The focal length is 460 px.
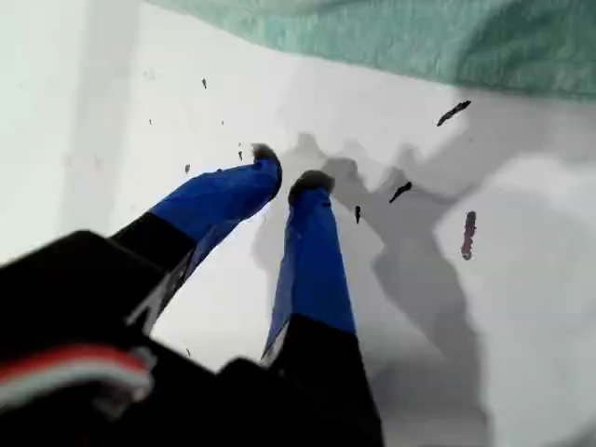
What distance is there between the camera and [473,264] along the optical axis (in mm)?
168

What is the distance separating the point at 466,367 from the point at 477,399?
1.4 cm

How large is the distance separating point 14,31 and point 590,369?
1.034ft

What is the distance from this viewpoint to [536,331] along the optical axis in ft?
0.54

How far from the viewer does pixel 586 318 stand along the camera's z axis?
0.514 ft

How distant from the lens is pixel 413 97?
164 millimetres

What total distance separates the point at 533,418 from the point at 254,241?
0.13 m

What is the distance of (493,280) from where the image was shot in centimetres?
16.9

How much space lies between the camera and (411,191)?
0.17 metres

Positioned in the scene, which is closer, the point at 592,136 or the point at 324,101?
the point at 592,136

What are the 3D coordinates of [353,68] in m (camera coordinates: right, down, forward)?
(0.022, -0.058, 0.171)

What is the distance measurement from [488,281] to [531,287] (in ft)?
0.05

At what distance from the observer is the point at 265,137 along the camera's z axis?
0.20m

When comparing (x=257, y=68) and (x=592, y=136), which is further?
(x=257, y=68)

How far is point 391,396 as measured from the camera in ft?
0.66

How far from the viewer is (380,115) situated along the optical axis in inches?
6.75

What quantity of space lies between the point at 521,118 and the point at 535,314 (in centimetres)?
6.9

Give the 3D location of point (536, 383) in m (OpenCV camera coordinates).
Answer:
(0.089, 0.059, 0.170)

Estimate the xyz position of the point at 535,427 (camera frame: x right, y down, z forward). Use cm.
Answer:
(9.1, 7.7, 17.4)

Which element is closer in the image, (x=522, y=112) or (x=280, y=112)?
(x=522, y=112)

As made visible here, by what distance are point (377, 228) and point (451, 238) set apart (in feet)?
0.09
